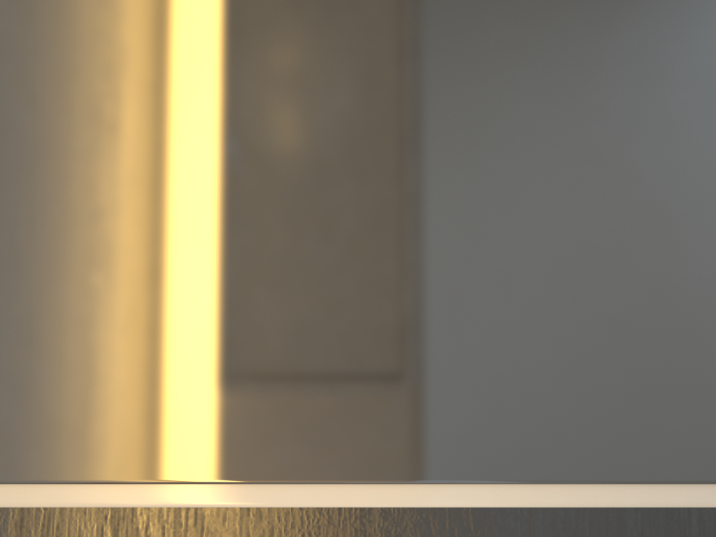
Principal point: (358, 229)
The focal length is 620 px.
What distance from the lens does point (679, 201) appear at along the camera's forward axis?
0.81 feet

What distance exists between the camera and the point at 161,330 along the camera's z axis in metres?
0.24

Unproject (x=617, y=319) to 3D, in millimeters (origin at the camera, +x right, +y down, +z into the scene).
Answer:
(102, 36, 244)

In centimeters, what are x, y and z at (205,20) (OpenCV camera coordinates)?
(-6, -9, 25)

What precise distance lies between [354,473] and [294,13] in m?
0.18

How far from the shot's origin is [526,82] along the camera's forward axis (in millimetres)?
250

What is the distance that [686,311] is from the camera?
24cm

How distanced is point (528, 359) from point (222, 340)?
12 centimetres

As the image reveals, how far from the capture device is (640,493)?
0.79ft

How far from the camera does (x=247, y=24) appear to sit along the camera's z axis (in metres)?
0.25

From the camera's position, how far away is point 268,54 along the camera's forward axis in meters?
0.25

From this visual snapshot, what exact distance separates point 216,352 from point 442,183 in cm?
11

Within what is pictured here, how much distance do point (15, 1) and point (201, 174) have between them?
0.34ft

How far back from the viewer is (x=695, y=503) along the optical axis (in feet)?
0.79

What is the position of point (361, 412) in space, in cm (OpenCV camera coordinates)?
(0, 7, 24)

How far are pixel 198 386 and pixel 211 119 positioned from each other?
0.11 metres

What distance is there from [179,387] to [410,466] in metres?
0.10

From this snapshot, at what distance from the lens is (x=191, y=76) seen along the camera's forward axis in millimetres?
250
